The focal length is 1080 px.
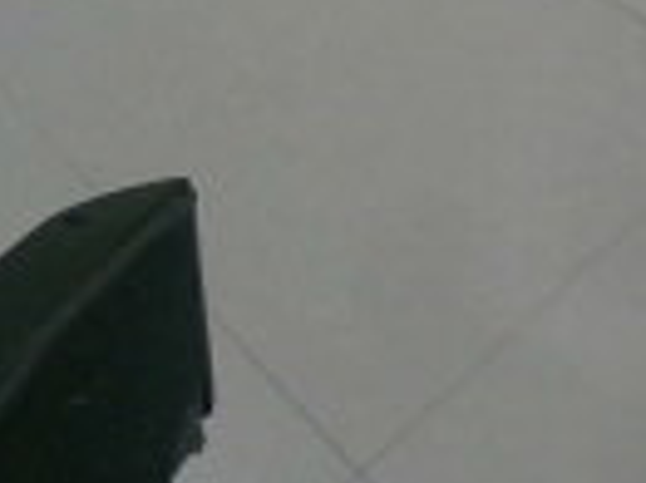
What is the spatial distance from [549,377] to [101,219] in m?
0.090

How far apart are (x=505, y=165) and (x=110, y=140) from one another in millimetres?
74

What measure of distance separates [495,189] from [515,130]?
13 mm

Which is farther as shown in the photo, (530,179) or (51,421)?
(530,179)

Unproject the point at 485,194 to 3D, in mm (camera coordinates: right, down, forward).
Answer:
(28, -8, 182)

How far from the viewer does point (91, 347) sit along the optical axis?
0.079 meters

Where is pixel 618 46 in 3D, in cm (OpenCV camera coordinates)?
(5.5, -3.6, 19.2)

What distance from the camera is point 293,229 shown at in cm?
18.8

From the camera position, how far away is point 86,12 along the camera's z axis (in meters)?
0.230

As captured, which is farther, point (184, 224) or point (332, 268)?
point (332, 268)

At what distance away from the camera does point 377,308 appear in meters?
0.176

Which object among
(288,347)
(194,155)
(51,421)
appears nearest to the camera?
(51,421)

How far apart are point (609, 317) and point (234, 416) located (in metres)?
0.059

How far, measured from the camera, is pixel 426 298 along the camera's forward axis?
174 millimetres

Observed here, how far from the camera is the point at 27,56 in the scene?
22.6 centimetres

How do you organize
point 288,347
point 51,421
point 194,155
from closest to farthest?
point 51,421 → point 288,347 → point 194,155

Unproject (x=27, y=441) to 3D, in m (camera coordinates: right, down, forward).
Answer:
(-0.018, 0.012, 0.072)

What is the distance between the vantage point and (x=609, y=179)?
0.580 feet

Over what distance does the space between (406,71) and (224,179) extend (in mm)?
39

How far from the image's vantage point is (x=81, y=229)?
90 millimetres

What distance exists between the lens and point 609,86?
0.188 meters

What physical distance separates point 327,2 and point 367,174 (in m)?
0.045
